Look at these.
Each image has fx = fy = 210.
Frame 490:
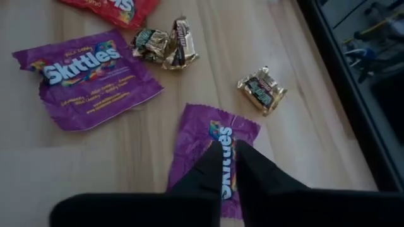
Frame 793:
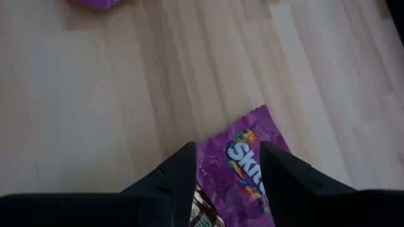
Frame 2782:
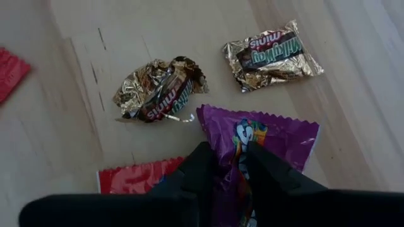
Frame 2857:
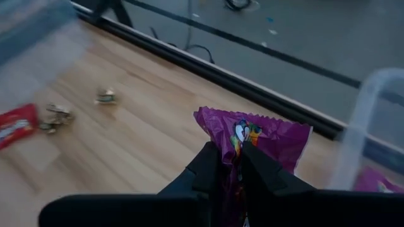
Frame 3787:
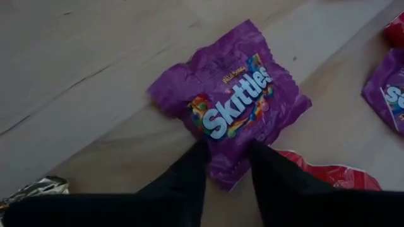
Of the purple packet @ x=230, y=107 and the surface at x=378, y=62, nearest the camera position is the purple packet @ x=230, y=107.
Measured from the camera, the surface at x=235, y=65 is 11.4 cm away.
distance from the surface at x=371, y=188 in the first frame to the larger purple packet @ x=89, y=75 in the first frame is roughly 30.6 cm
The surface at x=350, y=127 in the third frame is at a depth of 12.2 cm.
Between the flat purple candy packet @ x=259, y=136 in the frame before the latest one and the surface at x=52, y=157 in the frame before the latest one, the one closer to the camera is the flat purple candy packet @ x=259, y=136 in the frame before the latest one.
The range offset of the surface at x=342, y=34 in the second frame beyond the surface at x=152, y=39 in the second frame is 5.5 cm.
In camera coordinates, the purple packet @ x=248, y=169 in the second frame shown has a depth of 13.8 cm.
